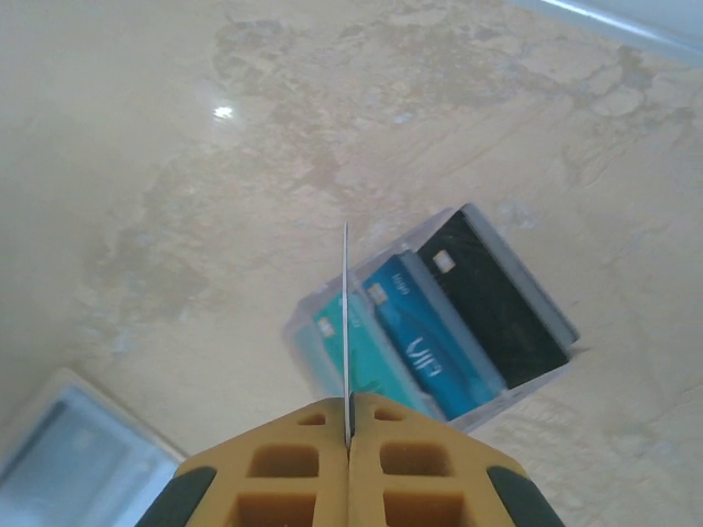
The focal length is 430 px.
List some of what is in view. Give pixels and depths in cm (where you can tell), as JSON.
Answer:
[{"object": "removed credit cards", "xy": [436, 321], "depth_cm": 22.3}, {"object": "clear tray", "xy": [549, 368]}, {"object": "held card", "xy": [346, 309]}]

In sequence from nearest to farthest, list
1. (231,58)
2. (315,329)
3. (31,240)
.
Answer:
(315,329) < (31,240) < (231,58)

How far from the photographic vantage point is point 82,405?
25.9 cm

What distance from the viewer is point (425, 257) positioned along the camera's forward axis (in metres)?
0.235

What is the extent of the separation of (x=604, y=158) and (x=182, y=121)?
0.325 meters

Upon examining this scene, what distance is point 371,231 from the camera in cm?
30.4

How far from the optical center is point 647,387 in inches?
10.55

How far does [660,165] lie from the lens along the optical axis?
322mm

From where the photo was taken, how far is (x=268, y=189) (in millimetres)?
316

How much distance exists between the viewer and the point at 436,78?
35.0cm

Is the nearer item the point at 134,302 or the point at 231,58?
the point at 134,302

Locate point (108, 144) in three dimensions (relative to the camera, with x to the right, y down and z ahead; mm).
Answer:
(-184, -89, 329)

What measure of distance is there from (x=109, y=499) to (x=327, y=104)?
0.300 meters

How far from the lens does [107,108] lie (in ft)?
1.117

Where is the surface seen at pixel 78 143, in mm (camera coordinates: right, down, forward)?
(-208, -90, 329)

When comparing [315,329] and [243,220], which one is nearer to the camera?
[315,329]

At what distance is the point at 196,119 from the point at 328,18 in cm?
14.7

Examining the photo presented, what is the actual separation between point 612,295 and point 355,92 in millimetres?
240
